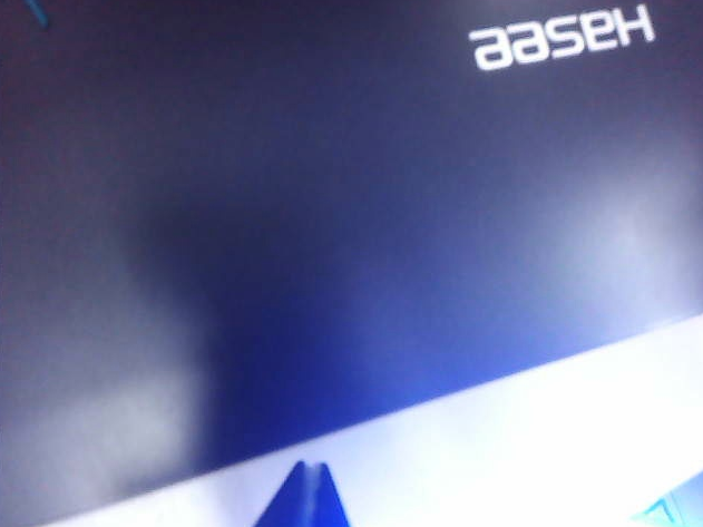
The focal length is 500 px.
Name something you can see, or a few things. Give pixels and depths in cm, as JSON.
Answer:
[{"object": "dark navy lid", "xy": [329, 220], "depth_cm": 9.9}]

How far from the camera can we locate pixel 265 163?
0.323ft

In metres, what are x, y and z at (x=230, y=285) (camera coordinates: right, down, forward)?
(-0.023, 0.004, 0.096)

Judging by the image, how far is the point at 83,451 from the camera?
91mm

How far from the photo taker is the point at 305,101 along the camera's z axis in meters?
0.101

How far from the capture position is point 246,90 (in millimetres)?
99

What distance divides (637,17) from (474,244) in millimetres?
68

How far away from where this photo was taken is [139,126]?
3.79 inches

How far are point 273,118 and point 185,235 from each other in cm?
2.8

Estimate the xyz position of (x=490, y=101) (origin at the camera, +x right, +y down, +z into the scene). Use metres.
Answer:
(0.029, -0.034, 0.107)

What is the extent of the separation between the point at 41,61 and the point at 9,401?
0.203ft

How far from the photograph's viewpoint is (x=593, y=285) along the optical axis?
4.21 inches

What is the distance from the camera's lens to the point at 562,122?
109 mm

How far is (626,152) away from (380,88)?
5.6 centimetres

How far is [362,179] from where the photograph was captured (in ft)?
0.331
